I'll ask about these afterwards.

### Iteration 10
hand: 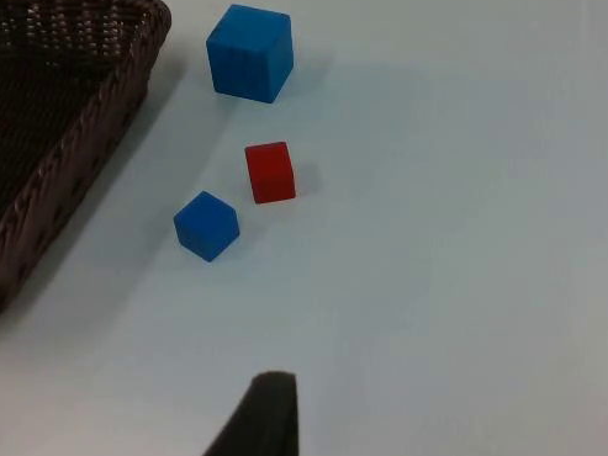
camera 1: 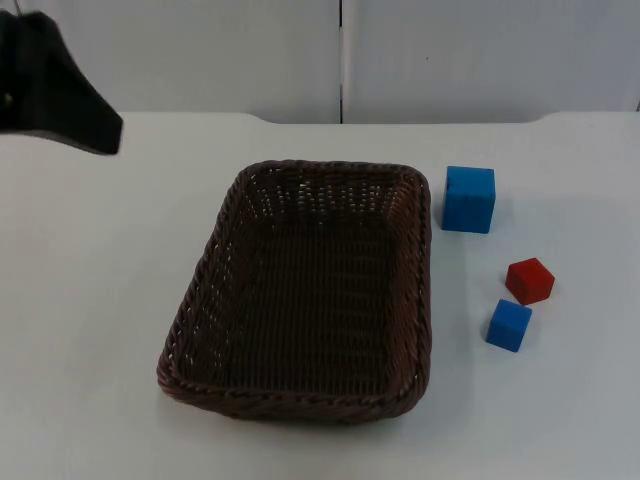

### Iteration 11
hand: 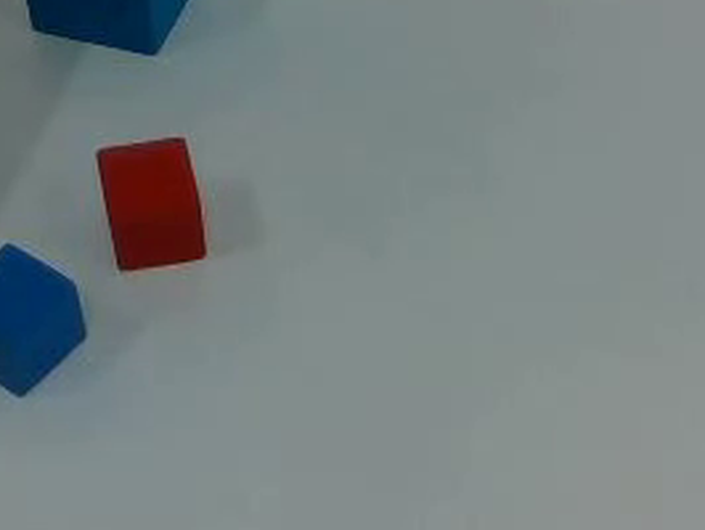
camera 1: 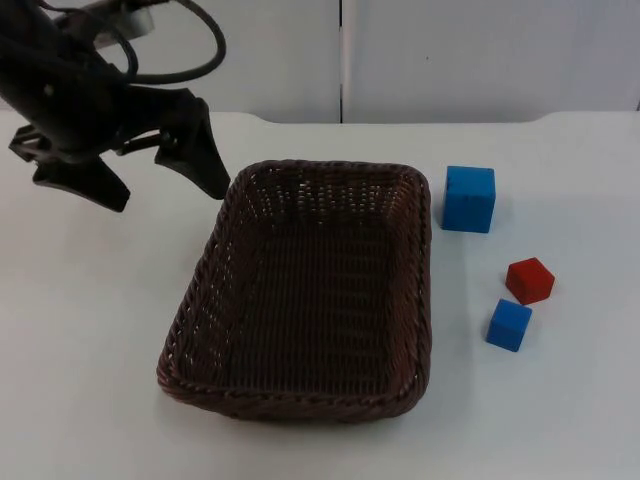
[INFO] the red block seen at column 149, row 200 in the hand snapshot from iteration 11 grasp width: 29 millimetres
